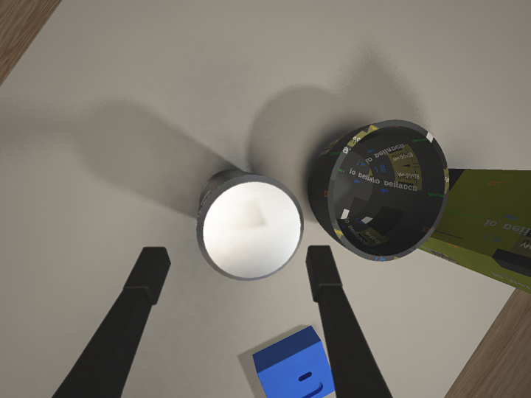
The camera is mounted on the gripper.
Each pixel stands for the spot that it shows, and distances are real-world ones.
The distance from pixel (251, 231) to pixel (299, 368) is 226mm.
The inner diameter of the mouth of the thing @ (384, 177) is 115mm.
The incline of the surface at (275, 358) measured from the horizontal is 90 degrees.
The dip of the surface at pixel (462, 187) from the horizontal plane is 90 degrees.
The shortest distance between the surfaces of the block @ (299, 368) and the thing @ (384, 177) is 121mm.
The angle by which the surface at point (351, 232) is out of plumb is 17 degrees.
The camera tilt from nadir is 16 degrees.
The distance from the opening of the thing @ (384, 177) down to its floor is 78mm.
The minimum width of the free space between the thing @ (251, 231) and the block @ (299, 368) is 153mm.
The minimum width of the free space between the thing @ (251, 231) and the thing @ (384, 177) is 37mm.
